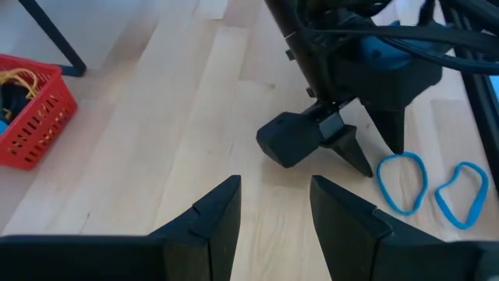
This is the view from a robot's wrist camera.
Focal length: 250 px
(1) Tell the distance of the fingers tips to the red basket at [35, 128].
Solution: 27.3 cm
